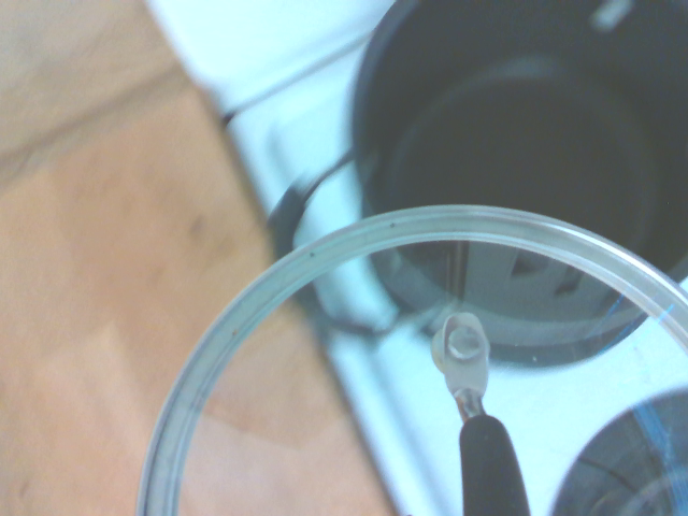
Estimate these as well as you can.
* **depth to the surface at x=479, y=41:** 0.35 m
* **depth at the surface at x=131, y=450:** 0.38 m
* **3D distance between the surface at x=409, y=491 and the surface at x=387, y=376:** 0.06 m
* **3D dist the surface at x=479, y=41 to the surface at x=581, y=202:** 0.11 m
* **dist the surface at x=131, y=450 to the surface at x=53, y=124:** 0.20 m
* **the surface at x=53, y=124 depth estimate:** 0.40 m
* **the surface at x=387, y=376 depth (from camera):** 0.37 m
